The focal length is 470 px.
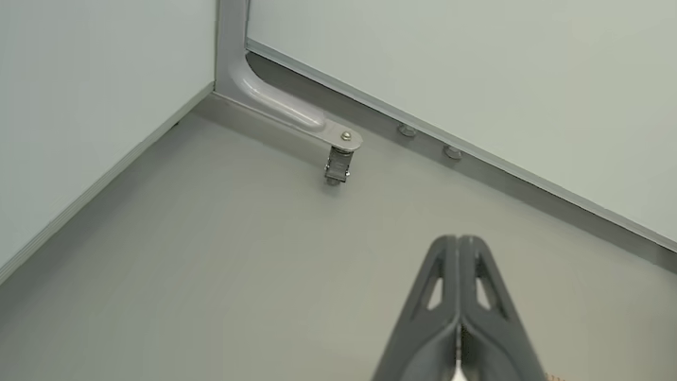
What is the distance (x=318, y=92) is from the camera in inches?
33.13

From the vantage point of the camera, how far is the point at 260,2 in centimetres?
71.7

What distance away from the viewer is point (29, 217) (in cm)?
45.2

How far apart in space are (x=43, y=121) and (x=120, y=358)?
0.232 metres

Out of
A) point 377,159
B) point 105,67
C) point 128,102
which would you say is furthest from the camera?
point 377,159

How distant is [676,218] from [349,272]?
0.556 m

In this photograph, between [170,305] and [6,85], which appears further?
[170,305]

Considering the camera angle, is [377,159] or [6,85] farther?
[377,159]

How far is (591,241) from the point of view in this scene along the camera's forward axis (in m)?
0.764

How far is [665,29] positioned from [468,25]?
0.834ft

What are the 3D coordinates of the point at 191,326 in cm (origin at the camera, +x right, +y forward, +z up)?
(-15.3, 52.9, -14.6)

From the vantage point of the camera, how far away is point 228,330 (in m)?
0.534

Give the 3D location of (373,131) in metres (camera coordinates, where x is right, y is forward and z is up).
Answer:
(0.063, 0.821, 0.102)

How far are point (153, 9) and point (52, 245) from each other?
276 mm

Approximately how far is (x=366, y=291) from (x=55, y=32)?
401 mm

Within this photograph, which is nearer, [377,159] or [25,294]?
[25,294]

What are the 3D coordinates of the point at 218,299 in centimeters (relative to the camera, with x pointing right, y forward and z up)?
(-13.1, 55.6, -12.3)

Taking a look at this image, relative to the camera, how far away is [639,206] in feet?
2.263

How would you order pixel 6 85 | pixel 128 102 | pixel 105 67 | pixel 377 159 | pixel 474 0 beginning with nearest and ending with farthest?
pixel 6 85 → pixel 105 67 → pixel 128 102 → pixel 474 0 → pixel 377 159

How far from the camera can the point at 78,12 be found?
0.401m

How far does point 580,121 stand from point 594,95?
0.046 m

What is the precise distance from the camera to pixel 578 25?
0.566 meters

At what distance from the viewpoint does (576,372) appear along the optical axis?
0.577 meters
